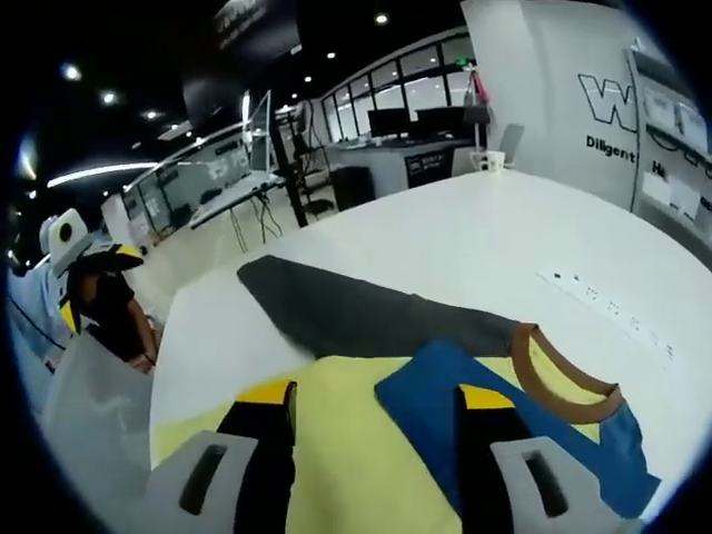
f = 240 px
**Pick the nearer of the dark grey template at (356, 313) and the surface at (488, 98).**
the dark grey template at (356, 313)

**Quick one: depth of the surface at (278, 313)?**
about 29.8 cm

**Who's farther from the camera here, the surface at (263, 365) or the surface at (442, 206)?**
the surface at (442, 206)

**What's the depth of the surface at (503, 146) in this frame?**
about 156.3 cm

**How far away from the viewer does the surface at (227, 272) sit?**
about 44.2 cm

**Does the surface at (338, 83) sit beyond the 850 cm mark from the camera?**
no

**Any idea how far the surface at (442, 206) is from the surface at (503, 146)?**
about 176.0 cm

